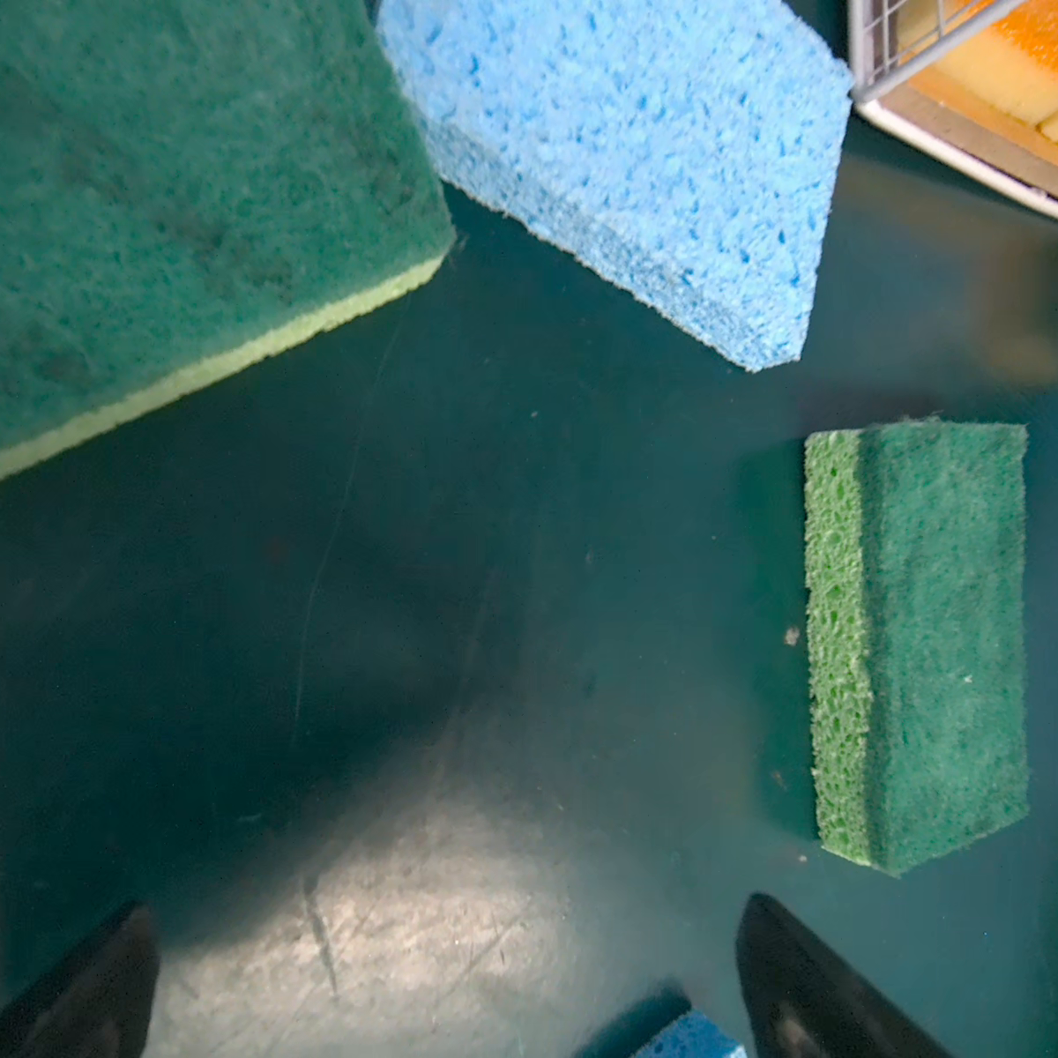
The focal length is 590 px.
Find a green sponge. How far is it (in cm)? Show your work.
Location: (912, 490)
Edges: (915, 422), (918, 863)
Size in pixels = sqrt((918 - 915)^2 + (863 - 422)^2) = 441 px
Actual size ≈ 11.2 cm
Distance from the camera = focal length * actual size / size in pixels = 590 * 11.2 / 441 = 15.0 cm
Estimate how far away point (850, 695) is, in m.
0.16
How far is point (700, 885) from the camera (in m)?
0.16
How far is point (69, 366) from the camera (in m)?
0.08
